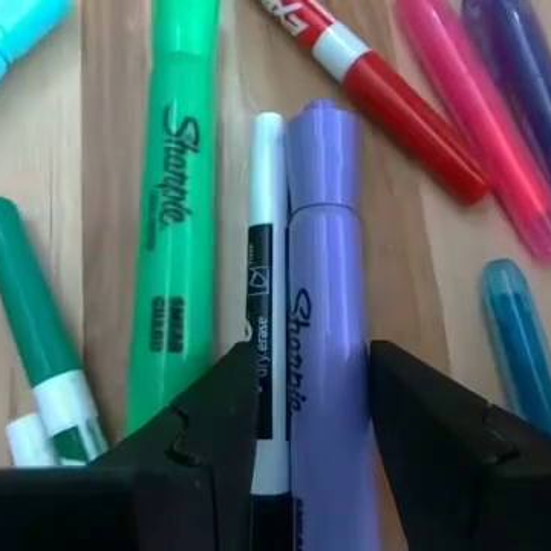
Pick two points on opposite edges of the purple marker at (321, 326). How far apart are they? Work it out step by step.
Real span ≈ 1.5 cm
Edges: (288, 328), (363, 324)
Span in pixels = sqrt((363 - 288)^2 + (328 - 324)^2) = 75 px
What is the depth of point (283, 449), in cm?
9.5
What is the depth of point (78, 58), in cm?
11.9
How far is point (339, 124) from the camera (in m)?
0.104
